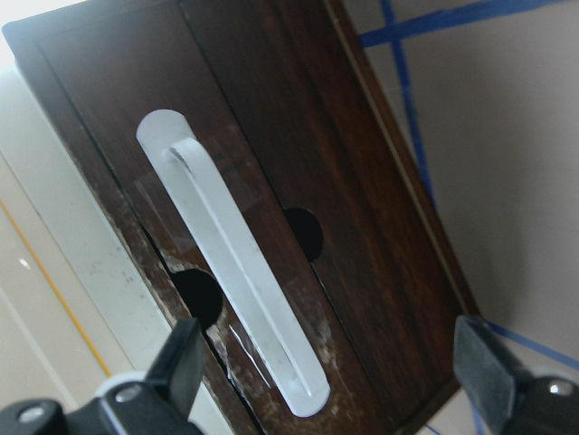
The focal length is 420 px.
delta to the handle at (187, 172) (gripper frame) ... Left: 7 cm, up: 5 cm, forward: 7 cm.
